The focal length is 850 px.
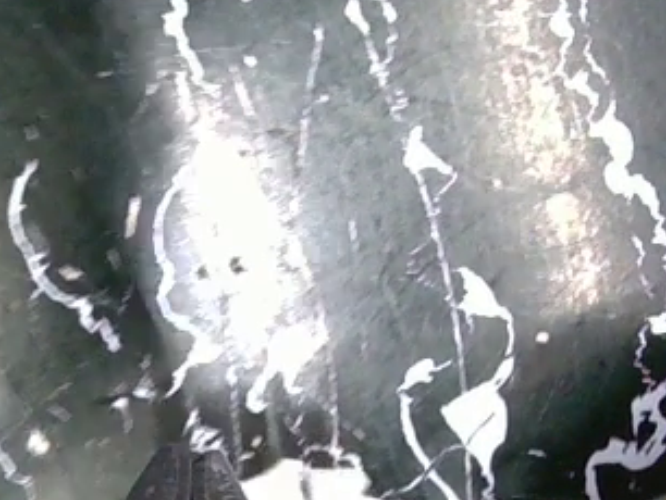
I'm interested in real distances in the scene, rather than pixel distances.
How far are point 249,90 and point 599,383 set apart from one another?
0.343ft

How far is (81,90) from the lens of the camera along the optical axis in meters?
0.152

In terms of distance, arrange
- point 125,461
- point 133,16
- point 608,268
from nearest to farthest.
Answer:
point 133,16 → point 125,461 → point 608,268

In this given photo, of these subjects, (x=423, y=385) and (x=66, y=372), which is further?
(x=423, y=385)

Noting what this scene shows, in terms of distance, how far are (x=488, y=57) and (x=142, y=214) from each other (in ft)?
0.236

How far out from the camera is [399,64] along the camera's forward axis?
167 mm

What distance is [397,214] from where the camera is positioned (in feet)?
0.574

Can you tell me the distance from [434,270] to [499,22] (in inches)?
1.91

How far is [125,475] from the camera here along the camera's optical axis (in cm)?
17.3

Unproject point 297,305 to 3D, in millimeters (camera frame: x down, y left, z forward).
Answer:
(11, 8, 174)

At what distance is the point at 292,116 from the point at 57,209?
0.047 m

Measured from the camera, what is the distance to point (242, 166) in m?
0.164

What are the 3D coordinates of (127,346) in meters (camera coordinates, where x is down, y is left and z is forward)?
(0.019, 0.041, 0.166)

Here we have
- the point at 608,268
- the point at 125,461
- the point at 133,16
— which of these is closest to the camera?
the point at 133,16

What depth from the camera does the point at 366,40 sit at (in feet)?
0.539

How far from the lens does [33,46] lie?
148 millimetres

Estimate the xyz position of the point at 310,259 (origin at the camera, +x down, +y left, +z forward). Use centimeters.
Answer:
(0.2, 0.5, 17.2)

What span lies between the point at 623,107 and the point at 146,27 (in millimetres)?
95

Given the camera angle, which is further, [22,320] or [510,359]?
[510,359]

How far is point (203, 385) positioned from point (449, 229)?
59 millimetres

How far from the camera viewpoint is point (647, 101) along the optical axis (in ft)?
0.604

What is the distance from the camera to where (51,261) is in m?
0.157

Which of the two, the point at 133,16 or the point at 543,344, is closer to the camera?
the point at 133,16
